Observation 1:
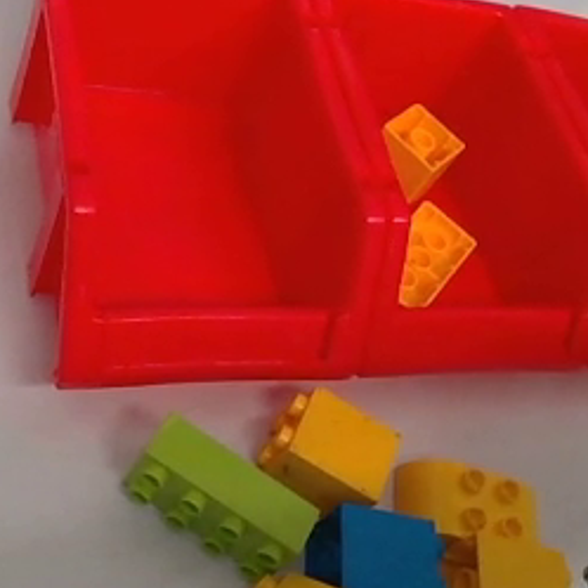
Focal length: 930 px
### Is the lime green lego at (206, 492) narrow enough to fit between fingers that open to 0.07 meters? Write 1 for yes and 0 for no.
1

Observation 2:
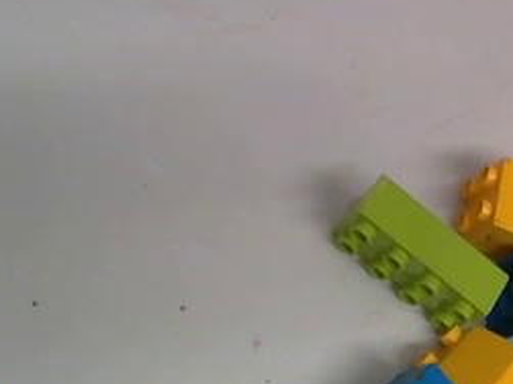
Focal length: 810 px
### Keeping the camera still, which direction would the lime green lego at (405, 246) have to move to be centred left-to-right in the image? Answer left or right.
Left.

